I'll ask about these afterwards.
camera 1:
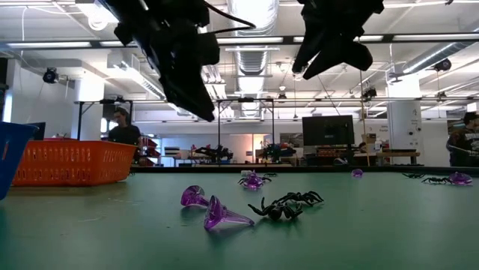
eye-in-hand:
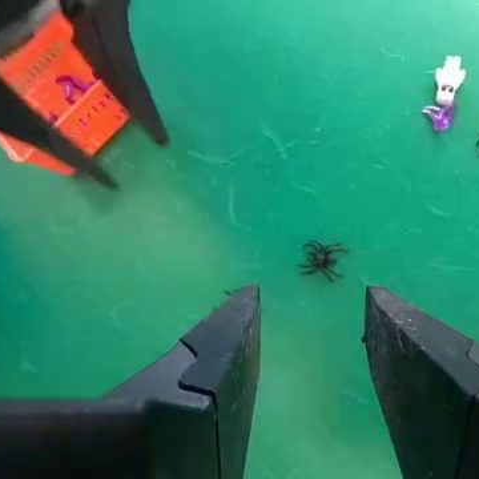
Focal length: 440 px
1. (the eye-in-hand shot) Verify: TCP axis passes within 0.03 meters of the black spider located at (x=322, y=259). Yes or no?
No.
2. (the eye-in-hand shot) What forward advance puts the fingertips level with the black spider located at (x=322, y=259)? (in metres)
Around 0.172 meters.
